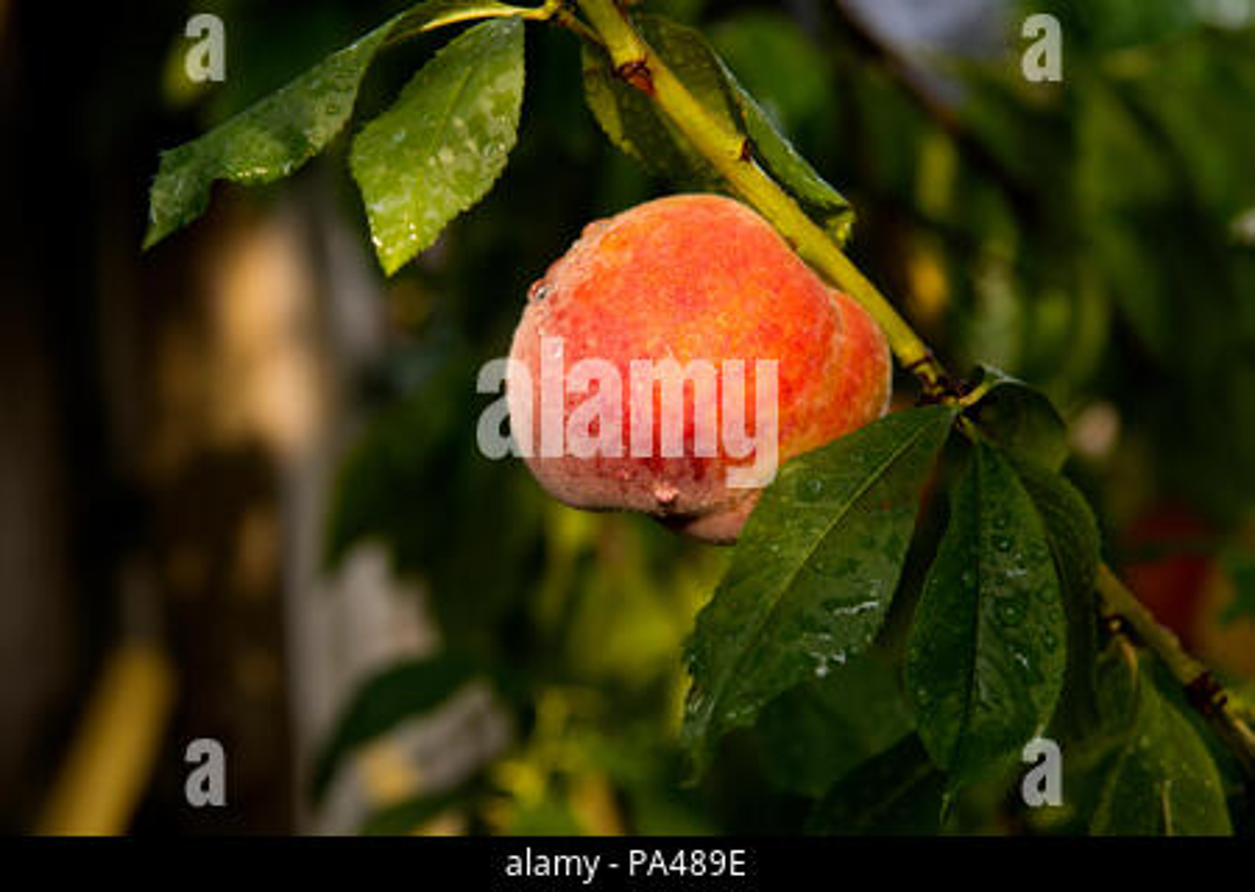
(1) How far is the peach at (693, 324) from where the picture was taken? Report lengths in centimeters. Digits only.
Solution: 35.5
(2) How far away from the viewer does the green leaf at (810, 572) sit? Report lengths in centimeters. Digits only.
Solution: 34.0
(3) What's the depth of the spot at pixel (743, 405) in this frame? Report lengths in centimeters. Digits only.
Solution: 36.1
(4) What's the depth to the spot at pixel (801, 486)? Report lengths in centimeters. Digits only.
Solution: 34.8
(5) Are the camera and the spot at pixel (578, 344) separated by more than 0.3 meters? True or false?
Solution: True.
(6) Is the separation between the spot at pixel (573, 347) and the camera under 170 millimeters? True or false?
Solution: False.
